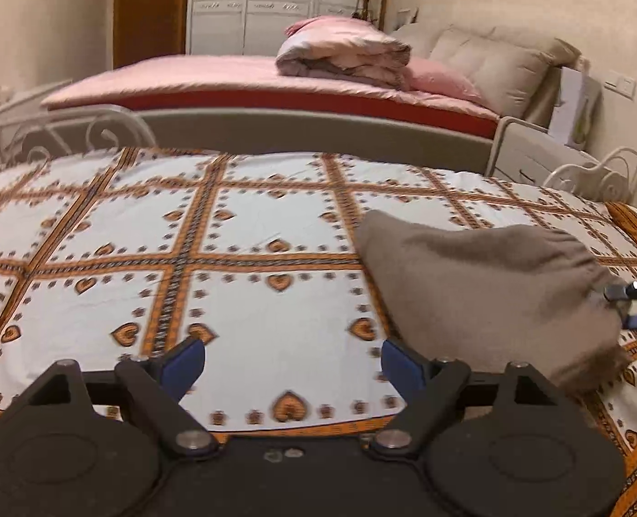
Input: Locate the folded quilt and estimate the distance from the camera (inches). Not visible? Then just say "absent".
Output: (344, 52), 44.4 inches
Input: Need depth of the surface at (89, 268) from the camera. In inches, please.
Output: Approximately 11.8 inches.
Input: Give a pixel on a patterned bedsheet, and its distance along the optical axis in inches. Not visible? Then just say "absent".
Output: (257, 236), 15.0 inches
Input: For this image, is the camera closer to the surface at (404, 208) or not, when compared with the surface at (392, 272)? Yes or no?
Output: no
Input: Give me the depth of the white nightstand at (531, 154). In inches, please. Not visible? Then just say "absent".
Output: Maybe 40.8 inches.
